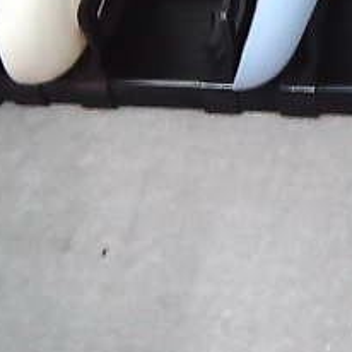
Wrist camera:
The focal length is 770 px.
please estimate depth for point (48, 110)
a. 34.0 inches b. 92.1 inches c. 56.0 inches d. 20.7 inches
d.
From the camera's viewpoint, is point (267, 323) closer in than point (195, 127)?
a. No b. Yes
b.
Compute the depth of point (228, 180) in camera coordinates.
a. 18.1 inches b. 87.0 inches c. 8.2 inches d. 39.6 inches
a.
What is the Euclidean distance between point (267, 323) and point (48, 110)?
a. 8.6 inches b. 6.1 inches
a.
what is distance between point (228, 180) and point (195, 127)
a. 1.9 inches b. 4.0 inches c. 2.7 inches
a.
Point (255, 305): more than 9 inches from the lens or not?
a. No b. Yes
b.
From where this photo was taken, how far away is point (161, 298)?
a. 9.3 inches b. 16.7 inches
b.
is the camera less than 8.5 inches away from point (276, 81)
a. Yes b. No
b.
